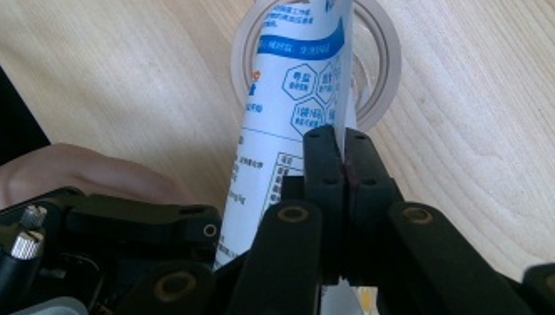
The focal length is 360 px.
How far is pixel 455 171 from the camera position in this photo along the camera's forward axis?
0.823 ft

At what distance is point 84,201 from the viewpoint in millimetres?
126

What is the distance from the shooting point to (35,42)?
0.275 metres

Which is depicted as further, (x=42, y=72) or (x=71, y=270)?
(x=42, y=72)

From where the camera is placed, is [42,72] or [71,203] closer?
[71,203]

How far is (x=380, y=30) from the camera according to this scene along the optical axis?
162 mm

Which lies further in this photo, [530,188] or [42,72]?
[42,72]

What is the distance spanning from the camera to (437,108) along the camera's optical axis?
24.9 centimetres

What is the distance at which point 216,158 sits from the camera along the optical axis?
0.874ft

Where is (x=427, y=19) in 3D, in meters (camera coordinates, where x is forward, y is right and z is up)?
(0.246, 0.106, 0.098)

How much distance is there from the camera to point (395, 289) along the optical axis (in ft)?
0.232

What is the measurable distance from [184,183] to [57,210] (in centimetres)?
14.6

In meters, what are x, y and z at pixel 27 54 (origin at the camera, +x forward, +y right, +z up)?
(0.276, -0.183, 0.076)

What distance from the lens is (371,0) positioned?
0.161 m

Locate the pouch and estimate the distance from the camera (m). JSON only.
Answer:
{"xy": [298, 94], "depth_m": 0.132}

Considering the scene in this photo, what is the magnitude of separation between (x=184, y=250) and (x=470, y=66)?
225mm

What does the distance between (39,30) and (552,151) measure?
381 mm

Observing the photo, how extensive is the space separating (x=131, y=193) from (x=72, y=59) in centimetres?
14.2
